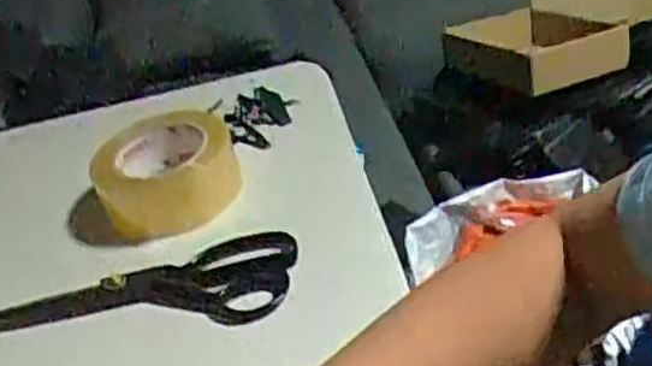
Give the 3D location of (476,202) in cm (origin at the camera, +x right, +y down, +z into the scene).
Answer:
(19.4, 2.5, 101.9)

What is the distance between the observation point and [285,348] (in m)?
0.576

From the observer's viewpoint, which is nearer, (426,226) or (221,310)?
(221,310)

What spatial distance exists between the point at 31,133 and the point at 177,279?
35.2 centimetres

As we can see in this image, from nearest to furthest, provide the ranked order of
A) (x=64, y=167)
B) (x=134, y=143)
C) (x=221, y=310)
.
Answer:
(x=221, y=310), (x=134, y=143), (x=64, y=167)

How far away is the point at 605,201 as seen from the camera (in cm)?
39.8

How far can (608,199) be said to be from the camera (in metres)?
0.394

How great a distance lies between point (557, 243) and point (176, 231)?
33.7 cm

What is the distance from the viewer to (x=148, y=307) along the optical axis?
58.4 centimetres

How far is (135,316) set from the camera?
23.18 inches

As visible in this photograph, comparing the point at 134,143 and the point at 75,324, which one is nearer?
the point at 75,324

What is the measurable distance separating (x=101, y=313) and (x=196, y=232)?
0.305 ft

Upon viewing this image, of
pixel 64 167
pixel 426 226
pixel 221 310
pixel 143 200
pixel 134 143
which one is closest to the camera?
pixel 221 310

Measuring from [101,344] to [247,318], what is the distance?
0.405ft

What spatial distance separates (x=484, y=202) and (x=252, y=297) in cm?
52.3

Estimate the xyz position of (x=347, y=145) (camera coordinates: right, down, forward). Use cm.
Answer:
(2.0, -3.5, 74.4)

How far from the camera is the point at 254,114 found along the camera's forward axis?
2.542 feet

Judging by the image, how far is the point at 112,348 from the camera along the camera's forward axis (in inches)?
23.66

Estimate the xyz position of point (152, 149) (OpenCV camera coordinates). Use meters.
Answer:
(-0.152, -0.029, 0.711)

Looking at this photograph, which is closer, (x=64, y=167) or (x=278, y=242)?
(x=278, y=242)

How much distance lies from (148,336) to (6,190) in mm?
388

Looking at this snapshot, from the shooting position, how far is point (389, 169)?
3.712 feet

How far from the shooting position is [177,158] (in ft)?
2.354
